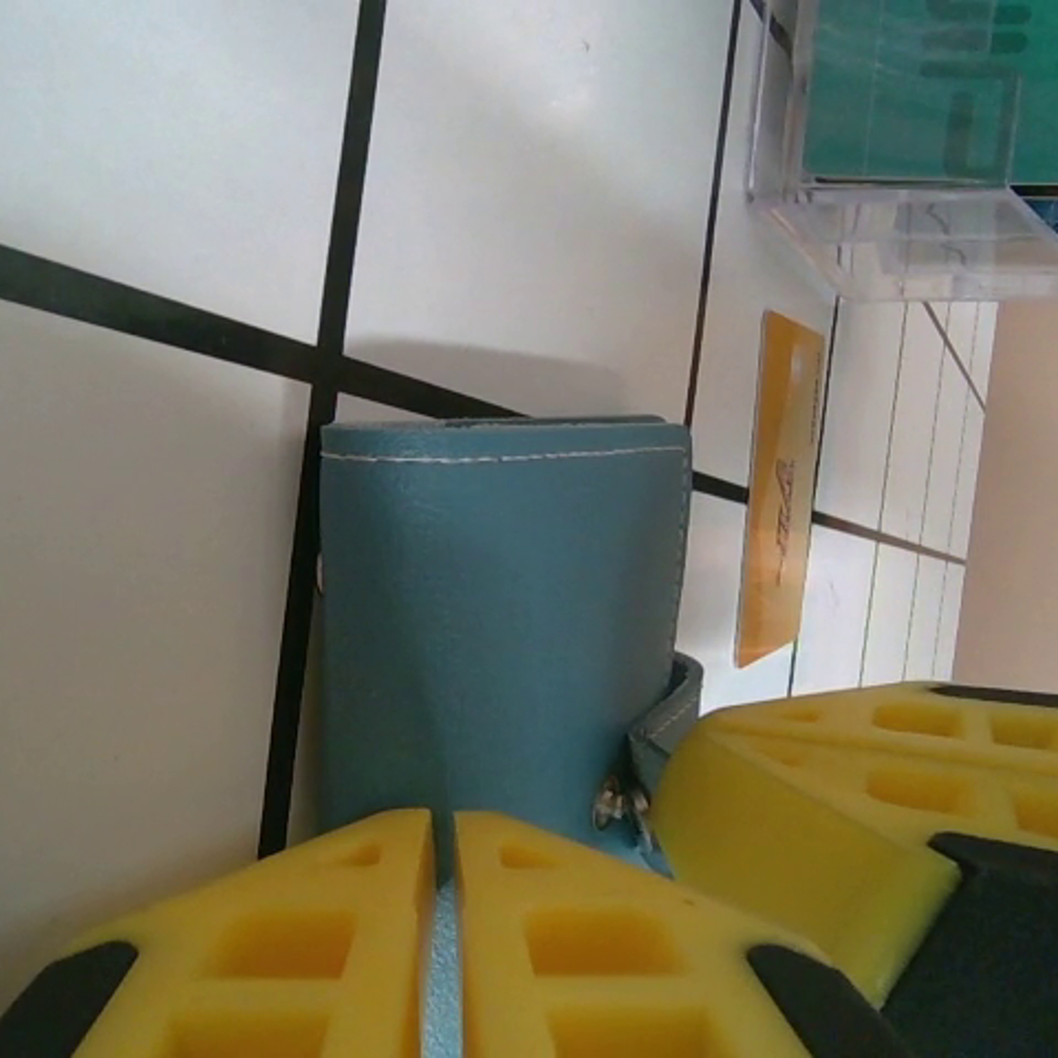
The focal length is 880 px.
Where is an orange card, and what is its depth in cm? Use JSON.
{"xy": [792, 351], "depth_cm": 22.0}
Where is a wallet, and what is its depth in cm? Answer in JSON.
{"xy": [508, 552], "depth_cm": 9.6}
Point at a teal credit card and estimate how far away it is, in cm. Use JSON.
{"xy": [929, 89], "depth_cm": 17.6}
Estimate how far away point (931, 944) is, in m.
0.082
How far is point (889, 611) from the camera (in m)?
0.364
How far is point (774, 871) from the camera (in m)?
0.097
